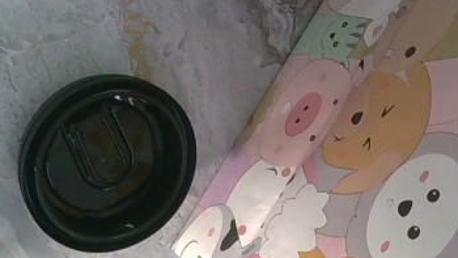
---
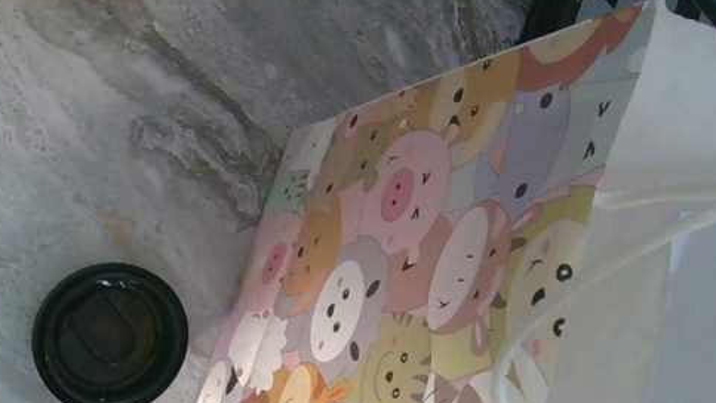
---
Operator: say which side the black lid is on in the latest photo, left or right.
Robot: Left.
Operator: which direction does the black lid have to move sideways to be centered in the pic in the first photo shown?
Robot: Right.
